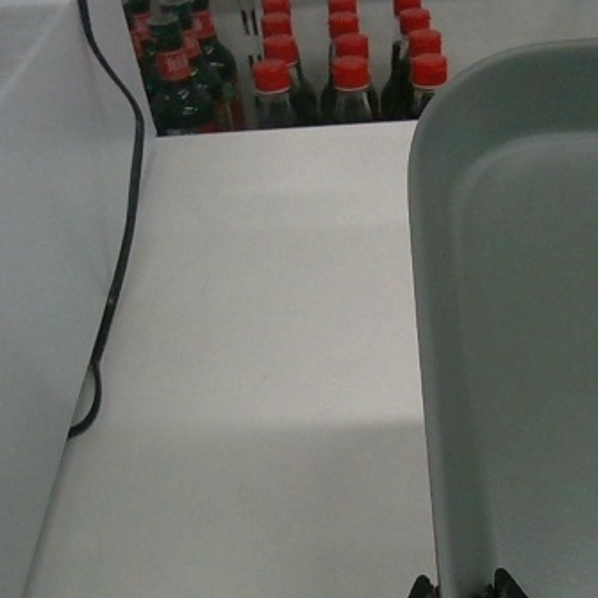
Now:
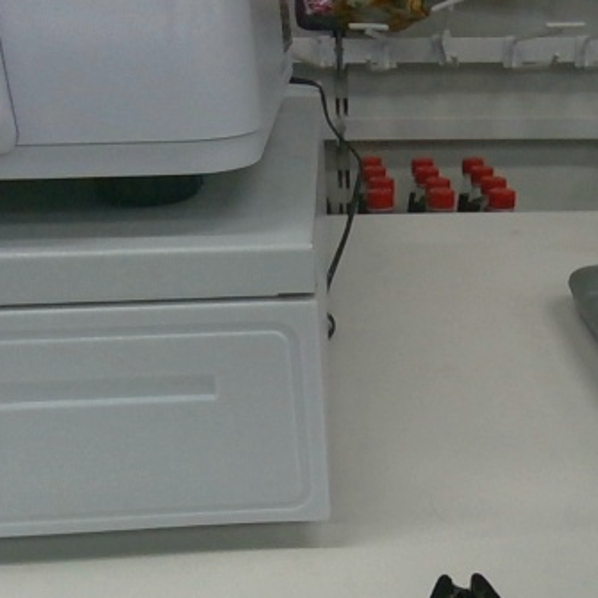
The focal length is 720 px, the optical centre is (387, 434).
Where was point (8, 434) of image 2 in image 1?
out of view
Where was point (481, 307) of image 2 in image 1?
[319, 352]
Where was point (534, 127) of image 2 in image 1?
out of view
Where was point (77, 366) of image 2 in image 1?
out of view
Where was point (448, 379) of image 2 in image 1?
[227, 535]
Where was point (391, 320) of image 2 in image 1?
[186, 388]
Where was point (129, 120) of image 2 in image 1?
out of view
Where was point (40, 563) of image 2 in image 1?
out of view
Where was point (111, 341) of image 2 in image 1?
out of view
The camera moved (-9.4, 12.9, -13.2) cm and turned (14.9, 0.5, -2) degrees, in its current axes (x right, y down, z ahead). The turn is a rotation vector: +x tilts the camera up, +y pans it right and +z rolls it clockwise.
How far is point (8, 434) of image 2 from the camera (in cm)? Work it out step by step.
Same point in image 1: out of view, so can't triangulate
Depth ≈ 21.2 cm
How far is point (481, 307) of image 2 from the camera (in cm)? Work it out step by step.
Same point in image 1: (319, 352)
Lens distortion: small
With the camera's turn undone = (319, 352) rotated by (-14.9, -0.5, 2) degrees = (312, 538)
Parallax in y = 538 - 307 = 231 px
Pixels from centre = 538 - 434 = 104 px
Depth = (focal length * move down - pixels from centre * move ahead) / parallax = (720 * 12.9 - 104 * (-13.2)) / 231 = (9288 - (-1372.8)) / 231 = 10660.8 / 231 = 46.2 cm
